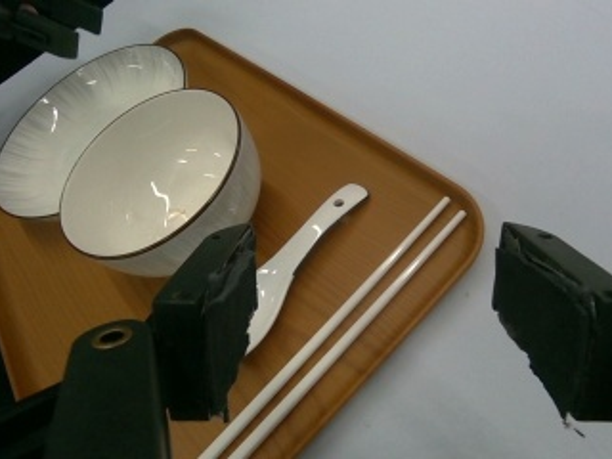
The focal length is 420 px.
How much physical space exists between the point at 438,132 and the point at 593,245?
112 mm

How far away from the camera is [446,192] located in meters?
0.228

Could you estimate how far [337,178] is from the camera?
267mm

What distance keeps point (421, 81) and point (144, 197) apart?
202 millimetres

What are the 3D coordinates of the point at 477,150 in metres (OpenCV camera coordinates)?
(0.104, -0.048, 0.244)

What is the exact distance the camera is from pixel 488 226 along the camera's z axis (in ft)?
0.715

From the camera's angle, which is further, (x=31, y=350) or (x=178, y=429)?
(x=31, y=350)

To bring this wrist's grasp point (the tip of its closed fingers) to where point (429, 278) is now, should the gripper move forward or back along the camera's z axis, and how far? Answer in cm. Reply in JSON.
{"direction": "forward", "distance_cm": 10.1}

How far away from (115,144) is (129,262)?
96 mm

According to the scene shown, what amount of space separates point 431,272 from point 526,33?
0.190m

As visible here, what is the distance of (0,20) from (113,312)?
9.28 inches

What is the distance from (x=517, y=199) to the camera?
219 mm

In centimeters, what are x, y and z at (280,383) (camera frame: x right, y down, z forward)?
(-1.3, 7.8, 21.2)

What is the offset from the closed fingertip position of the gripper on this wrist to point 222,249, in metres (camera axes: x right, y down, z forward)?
(-0.036, -0.002, -0.023)

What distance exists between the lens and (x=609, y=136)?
0.710ft

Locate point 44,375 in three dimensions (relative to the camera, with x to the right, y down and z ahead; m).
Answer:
(-0.165, 0.093, 0.278)

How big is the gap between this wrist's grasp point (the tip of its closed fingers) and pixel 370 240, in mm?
126

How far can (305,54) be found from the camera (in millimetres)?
346

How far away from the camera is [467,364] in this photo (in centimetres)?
19.0

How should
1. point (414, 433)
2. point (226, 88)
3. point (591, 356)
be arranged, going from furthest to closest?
1. point (226, 88)
2. point (414, 433)
3. point (591, 356)

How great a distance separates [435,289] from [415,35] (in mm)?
208

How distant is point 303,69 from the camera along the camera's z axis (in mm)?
337

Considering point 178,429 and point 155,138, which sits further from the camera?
point 155,138

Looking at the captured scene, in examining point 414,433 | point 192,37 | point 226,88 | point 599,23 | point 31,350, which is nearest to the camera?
point 414,433

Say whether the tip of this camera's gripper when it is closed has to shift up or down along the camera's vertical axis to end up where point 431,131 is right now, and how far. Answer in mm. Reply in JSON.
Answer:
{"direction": "up", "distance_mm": 70}

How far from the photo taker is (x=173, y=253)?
20.9 cm
